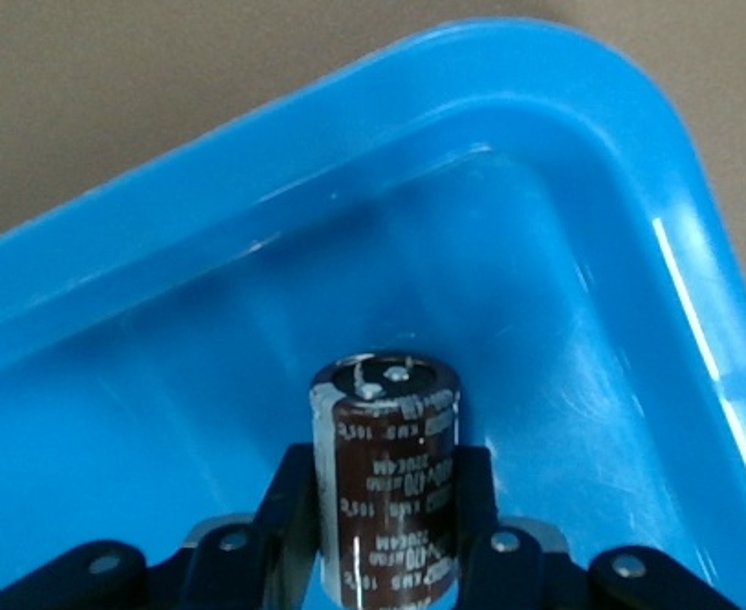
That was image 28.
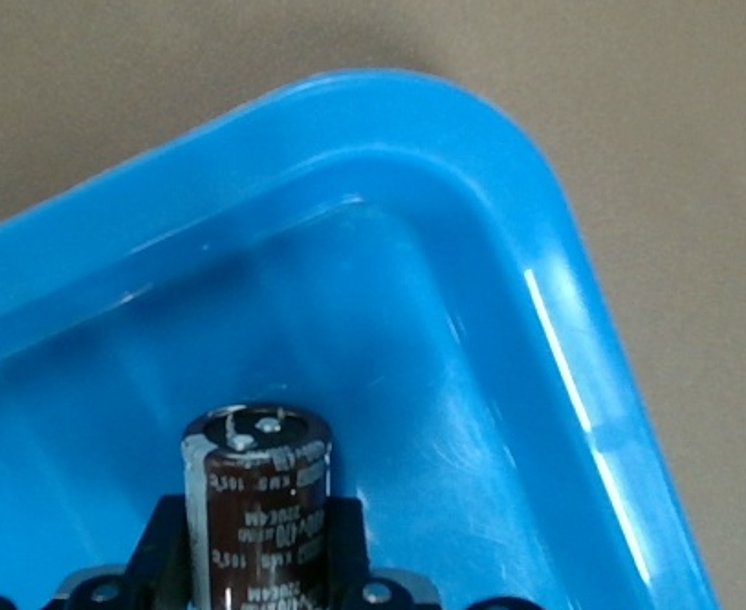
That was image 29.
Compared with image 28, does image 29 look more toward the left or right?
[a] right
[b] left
[a]
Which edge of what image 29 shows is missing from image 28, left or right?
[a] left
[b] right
[b]
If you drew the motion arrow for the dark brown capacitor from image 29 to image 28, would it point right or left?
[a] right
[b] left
[a]
